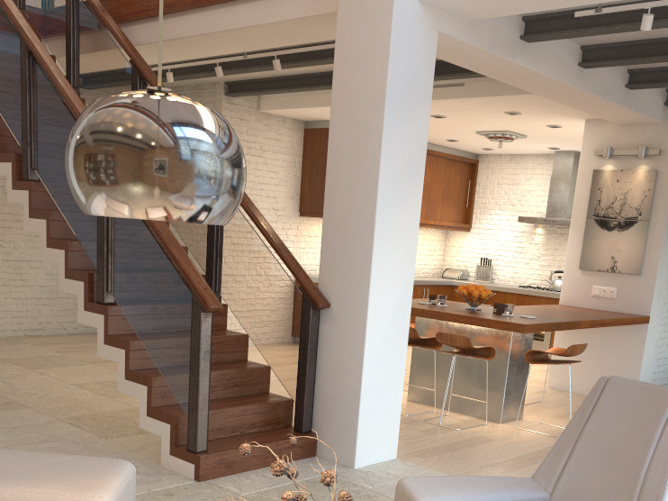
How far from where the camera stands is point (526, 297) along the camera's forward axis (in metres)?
11.2

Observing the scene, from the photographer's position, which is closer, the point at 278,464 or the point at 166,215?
the point at 166,215

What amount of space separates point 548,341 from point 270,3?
6741 mm

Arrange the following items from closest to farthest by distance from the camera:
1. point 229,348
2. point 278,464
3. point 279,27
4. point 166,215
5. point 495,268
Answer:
point 166,215 < point 278,464 < point 229,348 < point 279,27 < point 495,268

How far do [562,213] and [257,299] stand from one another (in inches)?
270

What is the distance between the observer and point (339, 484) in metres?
4.62

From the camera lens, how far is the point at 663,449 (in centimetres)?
293

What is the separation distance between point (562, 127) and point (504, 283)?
3454mm

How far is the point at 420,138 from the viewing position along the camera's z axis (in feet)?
17.0

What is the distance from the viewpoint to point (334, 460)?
16.7ft

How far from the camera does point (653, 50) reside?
6235mm

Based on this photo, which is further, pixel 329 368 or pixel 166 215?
pixel 329 368

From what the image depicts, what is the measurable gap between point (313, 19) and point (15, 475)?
3.82m

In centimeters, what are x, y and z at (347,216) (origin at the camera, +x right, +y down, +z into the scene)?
(9, -20, 508)

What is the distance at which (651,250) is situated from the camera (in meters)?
7.96

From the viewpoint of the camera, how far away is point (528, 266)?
11.9m

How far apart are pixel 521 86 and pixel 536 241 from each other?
17.8 feet

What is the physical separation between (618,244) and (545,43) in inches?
110

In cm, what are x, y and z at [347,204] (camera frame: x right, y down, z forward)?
(9, -28, 509)

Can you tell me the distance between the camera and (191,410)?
454cm

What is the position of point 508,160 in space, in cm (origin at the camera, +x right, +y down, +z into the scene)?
(260, -129, 1225)

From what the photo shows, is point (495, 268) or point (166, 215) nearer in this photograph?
point (166, 215)

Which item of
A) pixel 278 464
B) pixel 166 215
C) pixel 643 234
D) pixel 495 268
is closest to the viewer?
pixel 166 215
